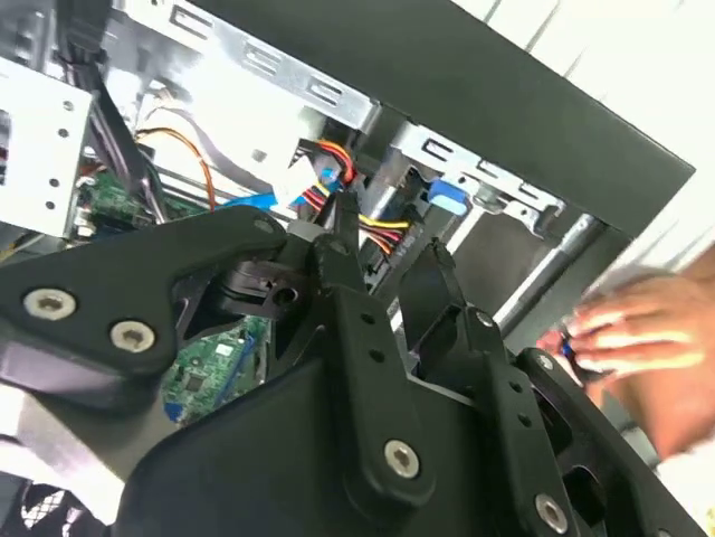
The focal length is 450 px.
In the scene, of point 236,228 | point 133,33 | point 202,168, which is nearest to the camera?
point 236,228

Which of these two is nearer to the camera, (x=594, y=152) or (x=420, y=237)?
(x=594, y=152)

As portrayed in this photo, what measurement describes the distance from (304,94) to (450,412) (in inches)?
4.39

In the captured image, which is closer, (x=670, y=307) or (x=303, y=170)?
(x=303, y=170)

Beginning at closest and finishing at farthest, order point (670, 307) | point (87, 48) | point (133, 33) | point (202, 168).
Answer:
1. point (87, 48)
2. point (133, 33)
3. point (202, 168)
4. point (670, 307)

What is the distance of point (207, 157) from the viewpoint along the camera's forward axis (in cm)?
32.6

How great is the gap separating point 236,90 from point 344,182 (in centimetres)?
11.6

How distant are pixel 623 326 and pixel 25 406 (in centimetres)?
47.2

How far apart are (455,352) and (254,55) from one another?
10.8 centimetres

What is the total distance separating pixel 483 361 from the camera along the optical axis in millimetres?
97

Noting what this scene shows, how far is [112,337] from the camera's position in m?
0.063

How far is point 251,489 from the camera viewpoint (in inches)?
2.24

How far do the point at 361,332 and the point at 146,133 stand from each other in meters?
0.265

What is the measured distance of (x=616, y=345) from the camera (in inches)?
16.82

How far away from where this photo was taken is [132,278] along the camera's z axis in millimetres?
74

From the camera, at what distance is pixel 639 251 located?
17.18 inches

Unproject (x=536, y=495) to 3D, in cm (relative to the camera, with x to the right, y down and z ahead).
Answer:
(2.8, 3.5, 6.7)

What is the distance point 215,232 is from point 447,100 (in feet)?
0.318

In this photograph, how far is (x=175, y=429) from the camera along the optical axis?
0.221 feet

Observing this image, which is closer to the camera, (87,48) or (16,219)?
(87,48)

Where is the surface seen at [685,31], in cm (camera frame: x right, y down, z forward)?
(23.9, -17.0, 31.7)

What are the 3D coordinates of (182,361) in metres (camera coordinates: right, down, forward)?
(-0.163, 0.090, 0.416)

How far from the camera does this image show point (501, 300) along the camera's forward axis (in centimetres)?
22.6
